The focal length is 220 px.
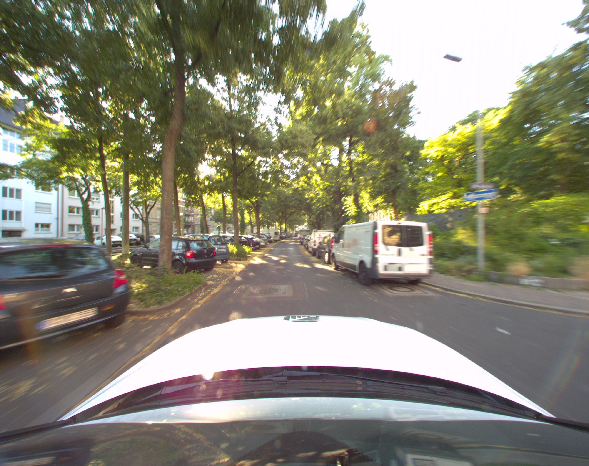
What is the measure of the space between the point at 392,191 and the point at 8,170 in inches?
656

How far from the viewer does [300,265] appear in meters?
11.2

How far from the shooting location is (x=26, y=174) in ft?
22.3

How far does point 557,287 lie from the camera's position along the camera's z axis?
5.78 metres

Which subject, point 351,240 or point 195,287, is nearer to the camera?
point 195,287

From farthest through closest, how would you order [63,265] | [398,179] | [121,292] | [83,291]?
[398,179] > [63,265] > [121,292] > [83,291]

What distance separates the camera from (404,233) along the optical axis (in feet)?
20.8

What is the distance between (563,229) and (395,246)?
8.85 metres

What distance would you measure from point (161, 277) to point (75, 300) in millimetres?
2773

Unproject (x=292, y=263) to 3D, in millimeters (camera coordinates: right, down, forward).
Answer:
(-340, 1732, 12071)

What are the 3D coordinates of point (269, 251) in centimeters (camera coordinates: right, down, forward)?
(-283, 193, 2113)

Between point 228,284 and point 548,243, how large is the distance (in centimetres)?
1126

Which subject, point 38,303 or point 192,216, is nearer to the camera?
point 38,303

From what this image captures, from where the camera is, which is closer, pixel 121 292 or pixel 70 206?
pixel 121 292

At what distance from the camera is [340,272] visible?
912 centimetres

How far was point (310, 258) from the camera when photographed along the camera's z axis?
48.4 feet

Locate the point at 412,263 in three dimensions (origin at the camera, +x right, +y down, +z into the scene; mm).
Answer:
(3267, 904, 6313)

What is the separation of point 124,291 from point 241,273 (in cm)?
577

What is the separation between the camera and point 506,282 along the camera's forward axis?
646cm

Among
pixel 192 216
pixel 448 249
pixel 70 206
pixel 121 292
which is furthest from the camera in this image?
pixel 192 216

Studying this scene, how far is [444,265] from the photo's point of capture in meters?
8.30

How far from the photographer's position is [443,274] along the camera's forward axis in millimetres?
8027

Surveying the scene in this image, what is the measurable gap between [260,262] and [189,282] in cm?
672
